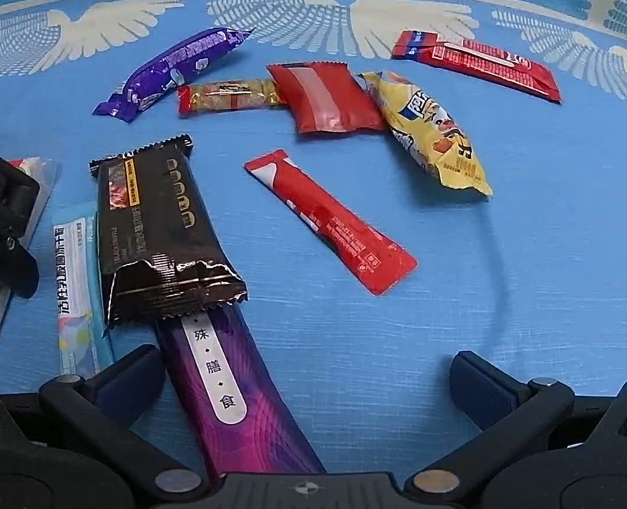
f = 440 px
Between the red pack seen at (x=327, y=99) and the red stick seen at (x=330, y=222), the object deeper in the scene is the red pack.
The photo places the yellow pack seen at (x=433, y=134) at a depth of 21 centimetres.
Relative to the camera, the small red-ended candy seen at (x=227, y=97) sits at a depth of 25 centimetres.
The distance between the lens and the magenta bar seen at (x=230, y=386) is 14 centimetres.
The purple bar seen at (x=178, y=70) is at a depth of 27 centimetres.
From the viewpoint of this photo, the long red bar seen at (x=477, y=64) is 30 centimetres away.
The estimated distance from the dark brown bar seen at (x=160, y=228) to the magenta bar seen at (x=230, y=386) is 6 centimetres.
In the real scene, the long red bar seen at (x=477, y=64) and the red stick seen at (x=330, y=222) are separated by 21 centimetres, point to point.
